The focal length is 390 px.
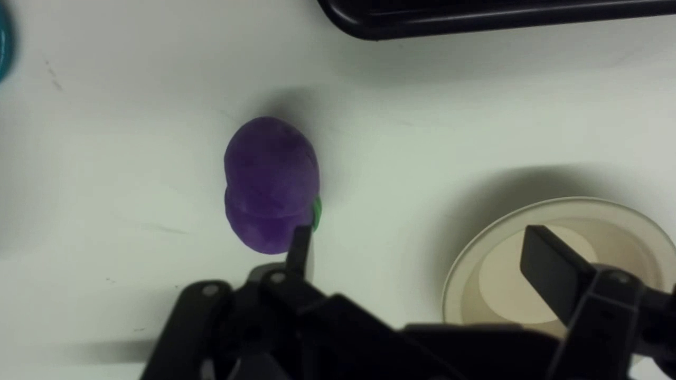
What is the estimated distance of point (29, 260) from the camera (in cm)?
32.8

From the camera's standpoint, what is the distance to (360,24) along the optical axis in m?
0.22

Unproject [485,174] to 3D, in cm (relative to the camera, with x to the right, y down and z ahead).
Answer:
(10.4, -1.2, 27.6)

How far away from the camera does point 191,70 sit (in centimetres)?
26.3

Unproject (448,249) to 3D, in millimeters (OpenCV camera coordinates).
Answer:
(83, 45, 299)

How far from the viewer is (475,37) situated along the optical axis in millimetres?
245

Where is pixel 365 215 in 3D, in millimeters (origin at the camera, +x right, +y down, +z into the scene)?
(19, 18, 293)

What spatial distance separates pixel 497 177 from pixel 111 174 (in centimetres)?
28.6

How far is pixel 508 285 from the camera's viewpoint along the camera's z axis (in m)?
0.30

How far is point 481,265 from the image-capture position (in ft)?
0.97

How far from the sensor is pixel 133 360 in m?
0.36

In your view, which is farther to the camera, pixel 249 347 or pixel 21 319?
pixel 21 319

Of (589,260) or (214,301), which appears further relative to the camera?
(589,260)

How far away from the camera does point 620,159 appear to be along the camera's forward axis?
26.7 centimetres

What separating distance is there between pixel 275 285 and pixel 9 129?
295mm

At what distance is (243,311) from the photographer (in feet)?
0.36

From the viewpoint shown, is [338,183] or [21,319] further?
[21,319]

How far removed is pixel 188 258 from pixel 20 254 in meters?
0.14

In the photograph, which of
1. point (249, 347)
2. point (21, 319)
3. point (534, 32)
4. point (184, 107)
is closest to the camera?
point (249, 347)

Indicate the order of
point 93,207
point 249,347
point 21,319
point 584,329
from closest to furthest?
point 584,329 < point 249,347 < point 93,207 < point 21,319

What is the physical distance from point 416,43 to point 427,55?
1.0 cm

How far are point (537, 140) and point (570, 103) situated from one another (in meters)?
0.03

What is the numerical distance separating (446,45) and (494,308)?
0.20m
